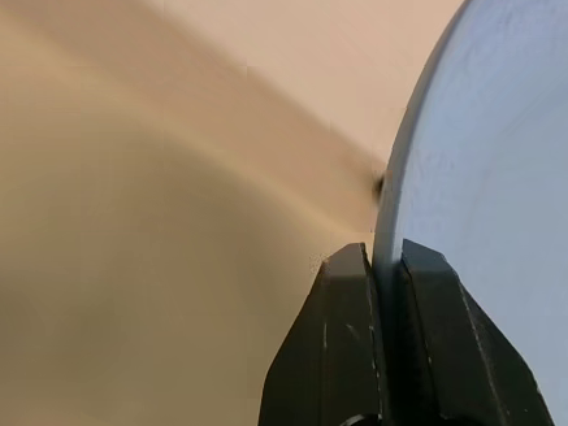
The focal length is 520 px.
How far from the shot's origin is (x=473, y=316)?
7.1 centimetres

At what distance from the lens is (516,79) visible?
0.13 m

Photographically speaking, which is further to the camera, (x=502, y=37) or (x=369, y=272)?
(x=502, y=37)

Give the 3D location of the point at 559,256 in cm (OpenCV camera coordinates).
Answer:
(7.6, 1.2, 13.6)

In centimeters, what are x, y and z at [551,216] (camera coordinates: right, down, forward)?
(7.3, 0.1, 13.4)

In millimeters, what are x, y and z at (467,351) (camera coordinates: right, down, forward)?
(24, 18, 66)

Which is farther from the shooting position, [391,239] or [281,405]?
[391,239]

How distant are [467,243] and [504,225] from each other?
15mm

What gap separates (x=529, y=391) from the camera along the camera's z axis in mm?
63

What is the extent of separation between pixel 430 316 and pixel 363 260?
0.055 feet

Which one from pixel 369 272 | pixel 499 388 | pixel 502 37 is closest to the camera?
pixel 499 388

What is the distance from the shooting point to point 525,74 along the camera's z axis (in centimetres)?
13.0

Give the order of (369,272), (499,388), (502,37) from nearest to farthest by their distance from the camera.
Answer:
(499,388), (369,272), (502,37)

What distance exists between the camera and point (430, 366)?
0.212 feet

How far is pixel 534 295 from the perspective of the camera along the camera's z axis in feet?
0.43

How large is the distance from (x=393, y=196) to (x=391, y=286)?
0.02 m

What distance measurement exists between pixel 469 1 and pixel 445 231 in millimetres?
50

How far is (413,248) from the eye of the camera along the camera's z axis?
3.41 inches

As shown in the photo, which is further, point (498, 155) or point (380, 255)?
point (498, 155)

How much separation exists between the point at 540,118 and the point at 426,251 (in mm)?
72

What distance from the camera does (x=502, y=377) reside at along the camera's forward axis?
0.209 ft

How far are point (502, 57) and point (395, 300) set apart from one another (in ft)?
0.26

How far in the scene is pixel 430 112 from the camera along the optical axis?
102 millimetres
